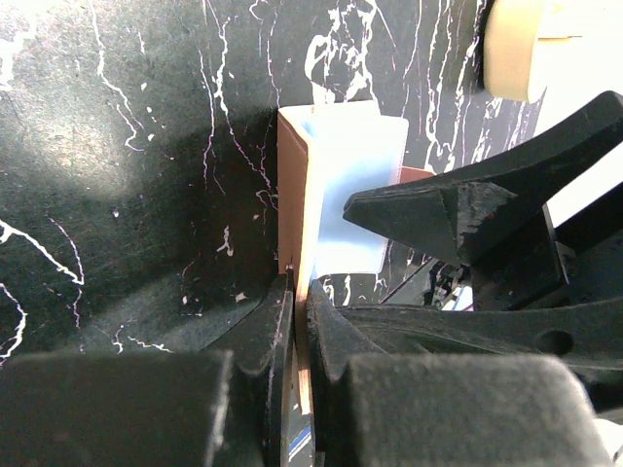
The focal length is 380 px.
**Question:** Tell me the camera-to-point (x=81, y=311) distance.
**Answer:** Approx. 0.13 m

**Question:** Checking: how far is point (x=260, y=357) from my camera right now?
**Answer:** Approx. 0.07 m

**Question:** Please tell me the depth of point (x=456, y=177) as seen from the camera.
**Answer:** Approx. 0.17 m

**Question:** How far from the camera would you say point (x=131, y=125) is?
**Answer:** Approx. 0.13 m

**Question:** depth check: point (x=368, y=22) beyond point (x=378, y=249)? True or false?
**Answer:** False

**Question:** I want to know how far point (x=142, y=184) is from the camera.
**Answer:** Approx. 0.14 m

